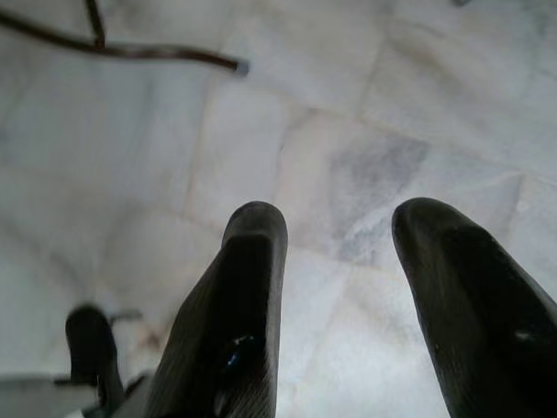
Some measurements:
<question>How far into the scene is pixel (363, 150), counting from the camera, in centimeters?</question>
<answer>63.2</answer>
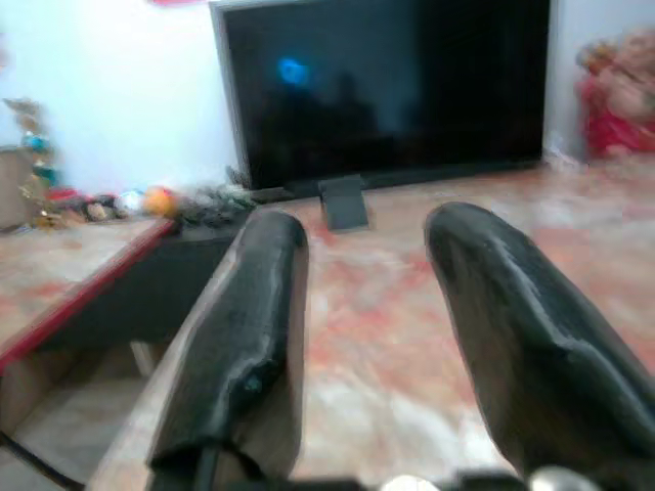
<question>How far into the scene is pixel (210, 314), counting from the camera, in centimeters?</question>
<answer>6.8</answer>
